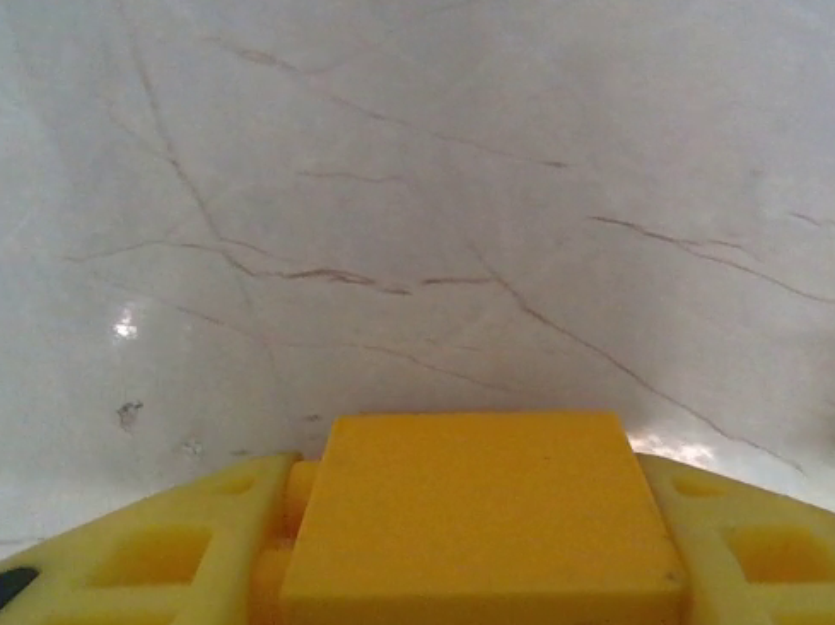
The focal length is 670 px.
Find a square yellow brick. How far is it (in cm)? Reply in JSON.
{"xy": [458, 528], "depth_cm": 6.8}
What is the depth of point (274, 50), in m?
0.081
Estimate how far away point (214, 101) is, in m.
0.082
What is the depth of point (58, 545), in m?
0.066
